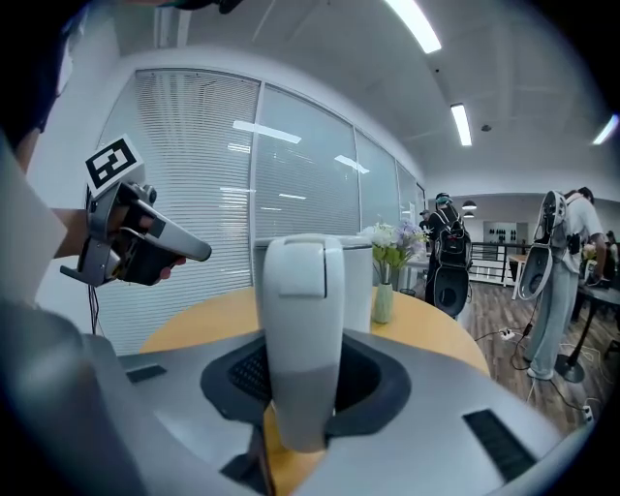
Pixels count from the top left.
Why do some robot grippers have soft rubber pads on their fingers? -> Soft rubber pads add friction and spread the pressure, so objects are held securely without being damaged.
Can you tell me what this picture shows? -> A wide-angle gripper camera view shows a white appliance with an upright handle and a vase of flowers on a round wooden table, with a hand-held device on the left and people wearing backpack-like gear in an office behind.
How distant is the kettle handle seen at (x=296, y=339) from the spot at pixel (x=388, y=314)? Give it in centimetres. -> 43.5 cm.
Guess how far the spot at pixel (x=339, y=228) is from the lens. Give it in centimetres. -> 127.7 cm.
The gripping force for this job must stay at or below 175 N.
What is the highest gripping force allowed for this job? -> 175 N
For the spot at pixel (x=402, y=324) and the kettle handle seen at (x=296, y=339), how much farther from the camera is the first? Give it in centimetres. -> 30.5 cm.
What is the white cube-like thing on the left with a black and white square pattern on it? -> It is a visual tracking marker mounted on a hand-held device.
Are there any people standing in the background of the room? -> Yes, on the right.
